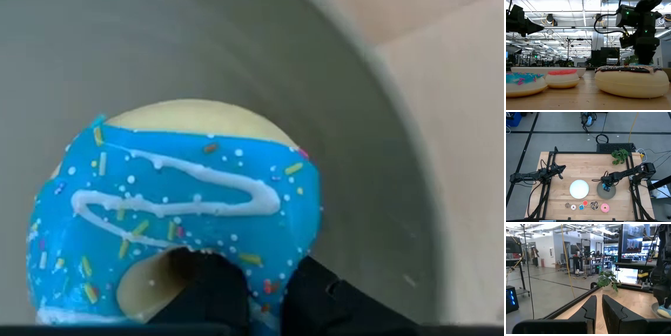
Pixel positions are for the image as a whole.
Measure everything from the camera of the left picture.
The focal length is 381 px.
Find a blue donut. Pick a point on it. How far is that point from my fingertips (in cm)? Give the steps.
Where the fingertips would meet: pixel (253, 245), depth ≈ 10.9 cm
Blue donut: pixel (173, 221), depth ≈ 8.0 cm
Ahead = object depth − fingertip depth = 8.0 − 10.9 = -2.9 cm
Right of the fingertips ≈ -2.0 cm
Down from the fingertips ≈ -1.0 cm
Distance = √(ahead² + right² + down²) = √((-2.9)² + (-2.0)² + (-1.0)²) = 3.7 cm
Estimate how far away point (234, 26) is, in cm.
10.4
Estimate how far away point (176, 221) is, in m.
0.080
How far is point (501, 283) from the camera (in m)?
0.114
